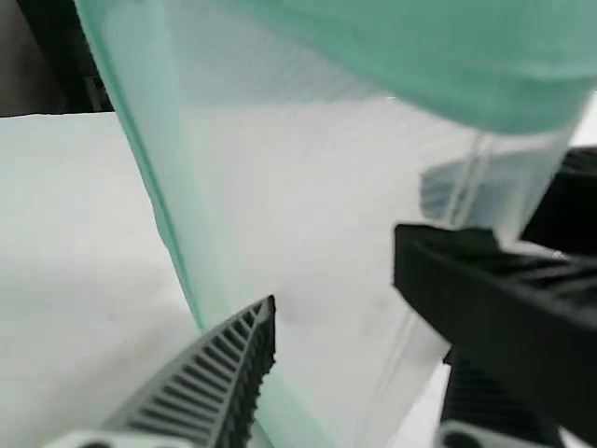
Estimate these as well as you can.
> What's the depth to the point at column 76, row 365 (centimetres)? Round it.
25
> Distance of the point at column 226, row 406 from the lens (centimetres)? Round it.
9
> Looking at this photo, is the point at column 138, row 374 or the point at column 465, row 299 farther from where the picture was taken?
point at column 138, row 374
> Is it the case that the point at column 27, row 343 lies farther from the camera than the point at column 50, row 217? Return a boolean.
false
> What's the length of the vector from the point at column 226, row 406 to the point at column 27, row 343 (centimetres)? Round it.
23
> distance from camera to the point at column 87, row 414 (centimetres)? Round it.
23
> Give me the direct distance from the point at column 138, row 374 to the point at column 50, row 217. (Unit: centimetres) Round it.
18
